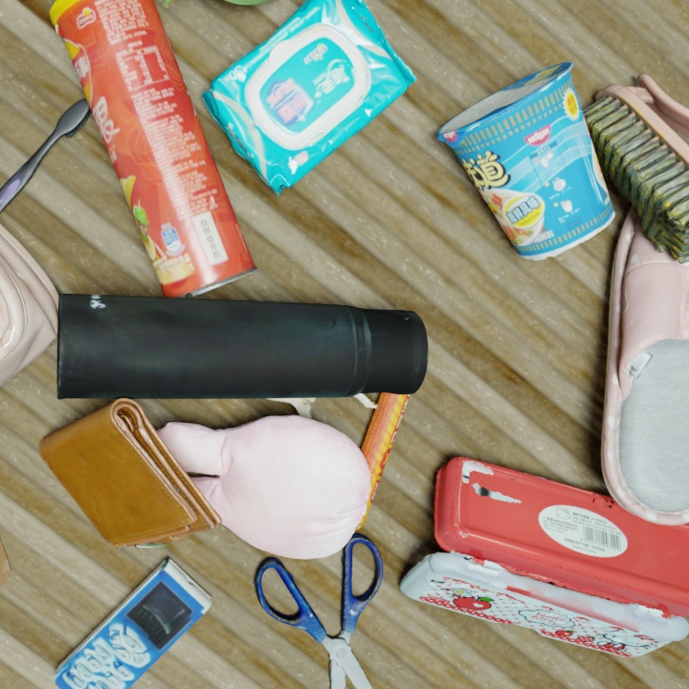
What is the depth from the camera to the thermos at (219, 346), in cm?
59.6
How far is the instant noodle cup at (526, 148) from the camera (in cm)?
61.5
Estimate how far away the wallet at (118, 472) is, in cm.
60.3
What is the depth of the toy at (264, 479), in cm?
62.9
